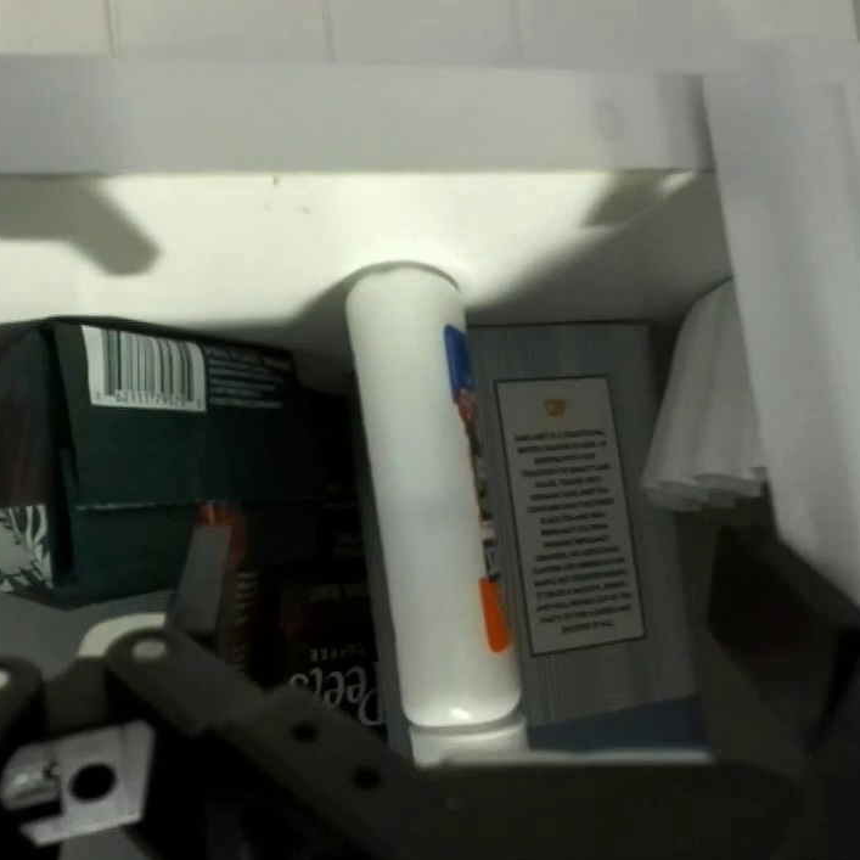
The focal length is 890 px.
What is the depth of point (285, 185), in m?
0.145
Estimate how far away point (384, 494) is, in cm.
19.7
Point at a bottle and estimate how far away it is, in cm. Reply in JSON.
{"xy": [434, 512], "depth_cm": 19.3}
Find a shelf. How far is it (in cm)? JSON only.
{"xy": [254, 237], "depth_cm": 16.6}
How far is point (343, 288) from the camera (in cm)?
20.8
